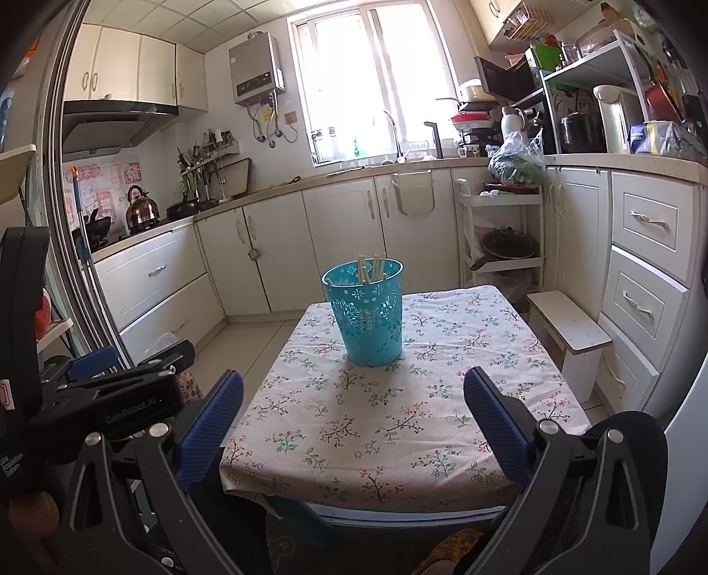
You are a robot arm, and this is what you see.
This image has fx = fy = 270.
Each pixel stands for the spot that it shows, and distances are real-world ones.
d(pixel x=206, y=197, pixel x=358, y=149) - 115.7 cm
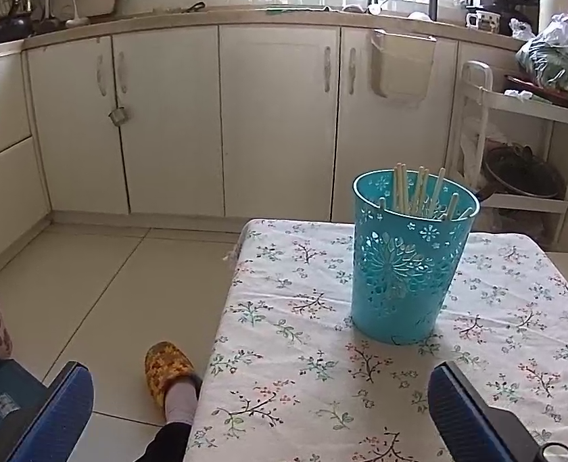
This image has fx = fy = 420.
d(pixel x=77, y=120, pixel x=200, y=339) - 89.6 cm
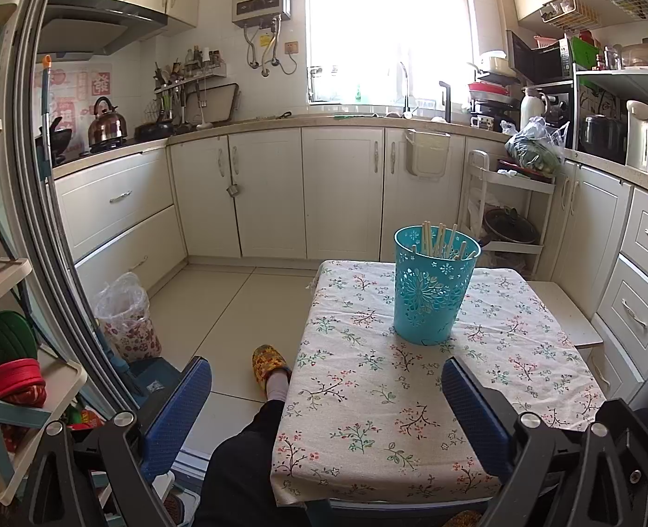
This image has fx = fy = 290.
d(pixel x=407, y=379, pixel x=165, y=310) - 122.5 cm
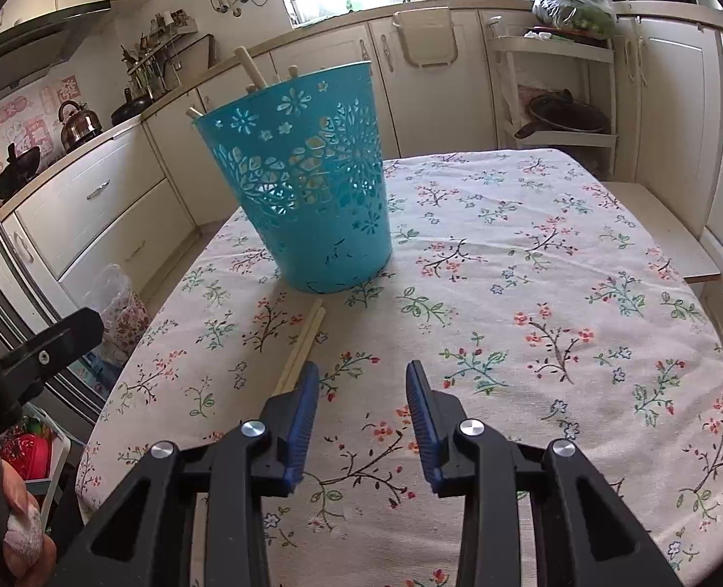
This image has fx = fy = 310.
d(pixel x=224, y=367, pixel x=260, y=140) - 15.6 cm
